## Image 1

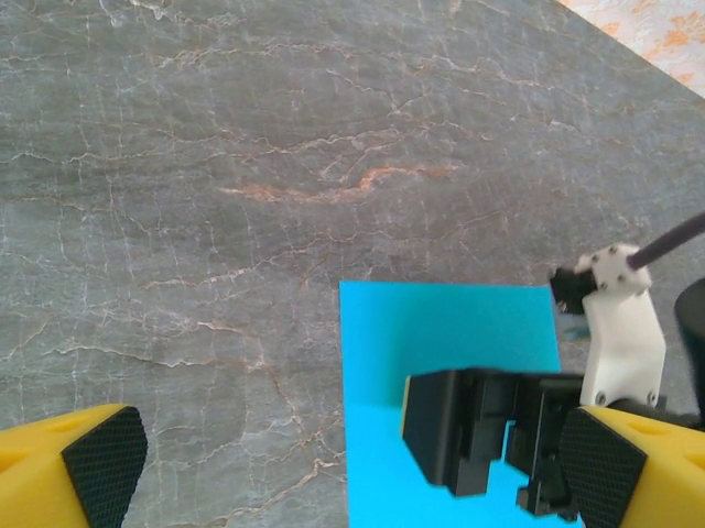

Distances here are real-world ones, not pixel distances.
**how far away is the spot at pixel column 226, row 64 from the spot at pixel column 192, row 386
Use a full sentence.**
Measured in 3D, the distance from the spot at pixel column 192, row 386 to the spot at pixel column 226, row 64 is 19.5cm.

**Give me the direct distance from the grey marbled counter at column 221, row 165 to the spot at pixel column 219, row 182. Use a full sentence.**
The straight-line distance between the grey marbled counter at column 221, row 165 and the spot at pixel column 219, row 182 is 1.1cm.

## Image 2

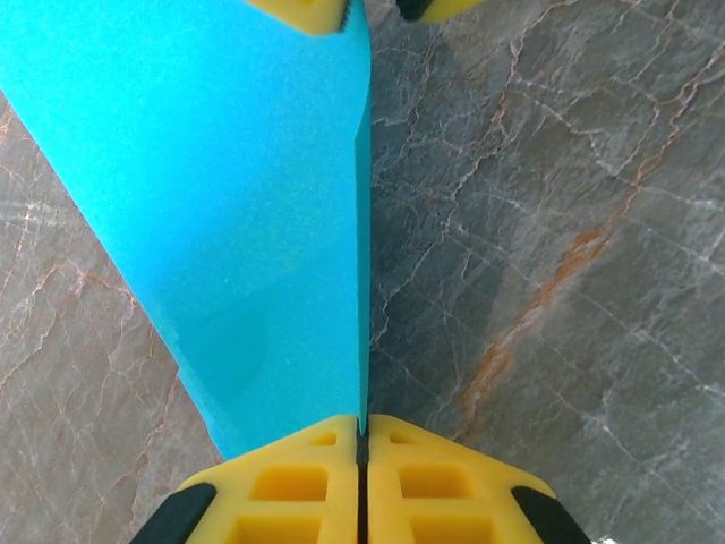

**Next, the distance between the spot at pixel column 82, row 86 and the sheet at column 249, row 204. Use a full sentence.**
Between the spot at pixel column 82, row 86 and the sheet at column 249, row 204, the distance is 5.7cm.

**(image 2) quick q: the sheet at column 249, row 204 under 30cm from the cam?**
Yes

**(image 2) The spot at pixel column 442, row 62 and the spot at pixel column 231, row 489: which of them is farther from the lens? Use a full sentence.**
Of the two, the spot at pixel column 442, row 62 and the spot at pixel column 231, row 489, the farther is the spot at pixel column 442, row 62.

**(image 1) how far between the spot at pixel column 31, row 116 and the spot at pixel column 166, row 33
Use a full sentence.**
As the crow flies, the spot at pixel column 31, row 116 to the spot at pixel column 166, row 33 is 9.1cm.

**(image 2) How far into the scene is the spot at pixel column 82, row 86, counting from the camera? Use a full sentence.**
The range from the camera to the spot at pixel column 82, row 86 is 12.0cm.

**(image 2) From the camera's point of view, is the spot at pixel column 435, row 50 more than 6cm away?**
Yes

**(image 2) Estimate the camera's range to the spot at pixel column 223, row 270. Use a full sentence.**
Seen from the camera, the spot at pixel column 223, row 270 lies at a depth of 12.0cm.

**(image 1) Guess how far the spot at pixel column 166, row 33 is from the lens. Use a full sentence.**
The camera is separated from the spot at pixel column 166, row 33 by 25.8cm.

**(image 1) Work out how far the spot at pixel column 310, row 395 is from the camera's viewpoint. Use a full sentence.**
The spot at pixel column 310, row 395 lies at roughly 25.2cm from the camera.

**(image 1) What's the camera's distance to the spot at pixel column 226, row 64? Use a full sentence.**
From the lens, the spot at pixel column 226, row 64 is about 27.1cm away.

